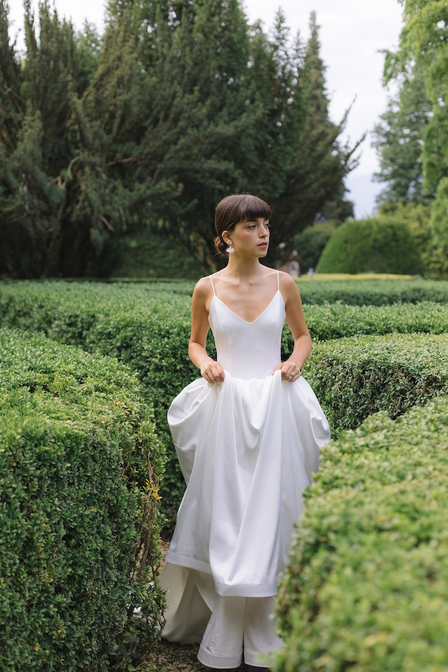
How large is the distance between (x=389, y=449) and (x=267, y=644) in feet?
4.76

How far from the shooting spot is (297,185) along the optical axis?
17672mm

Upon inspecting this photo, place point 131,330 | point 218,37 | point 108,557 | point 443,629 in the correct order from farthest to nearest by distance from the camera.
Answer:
1. point 218,37
2. point 131,330
3. point 108,557
4. point 443,629

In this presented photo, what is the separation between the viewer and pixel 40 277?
594 inches

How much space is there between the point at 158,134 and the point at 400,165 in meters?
32.3

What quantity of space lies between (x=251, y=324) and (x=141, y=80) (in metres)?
11.6

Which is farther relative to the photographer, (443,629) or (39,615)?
(39,615)

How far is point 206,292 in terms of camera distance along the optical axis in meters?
3.67

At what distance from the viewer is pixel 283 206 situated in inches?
709

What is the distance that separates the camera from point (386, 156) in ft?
138

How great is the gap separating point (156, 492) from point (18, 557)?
0.98 metres

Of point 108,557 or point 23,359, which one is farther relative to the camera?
point 23,359

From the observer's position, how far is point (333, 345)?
4.66 meters

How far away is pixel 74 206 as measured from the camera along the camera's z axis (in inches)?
550

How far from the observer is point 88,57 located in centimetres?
1502

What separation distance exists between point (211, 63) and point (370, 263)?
36.0 feet

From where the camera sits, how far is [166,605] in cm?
343

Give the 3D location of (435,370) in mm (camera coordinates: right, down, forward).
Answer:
(1244, 206, 3668)

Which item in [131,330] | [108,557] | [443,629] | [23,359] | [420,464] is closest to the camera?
[443,629]

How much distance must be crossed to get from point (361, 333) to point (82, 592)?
11.5ft

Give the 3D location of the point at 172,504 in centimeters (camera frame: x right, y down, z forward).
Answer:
(-44, 145, 536)

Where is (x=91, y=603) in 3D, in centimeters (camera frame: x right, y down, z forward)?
(-60, 121, 281)

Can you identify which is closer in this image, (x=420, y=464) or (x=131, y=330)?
(x=420, y=464)
